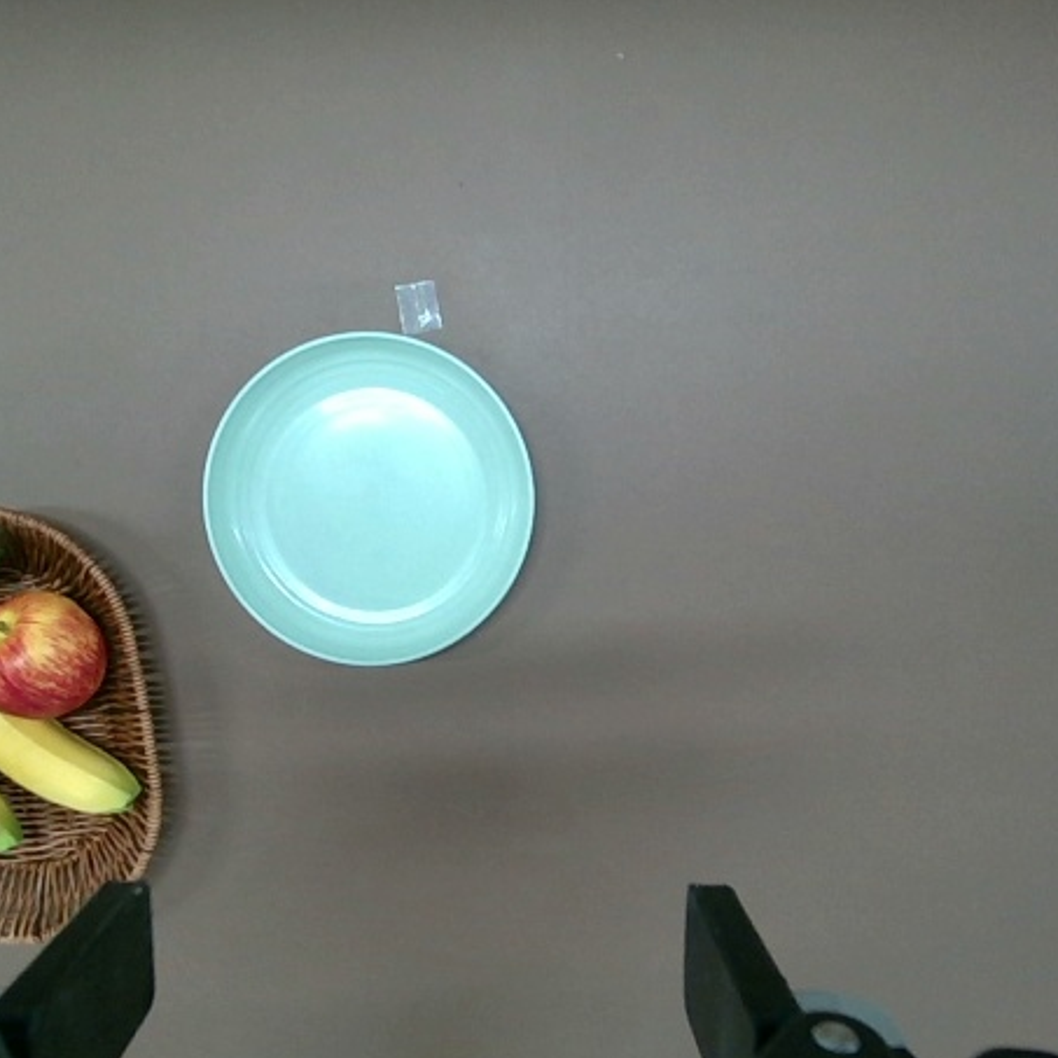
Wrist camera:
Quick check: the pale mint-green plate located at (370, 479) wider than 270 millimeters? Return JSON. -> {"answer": false}
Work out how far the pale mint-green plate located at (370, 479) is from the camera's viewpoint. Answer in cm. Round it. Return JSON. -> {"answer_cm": 55}
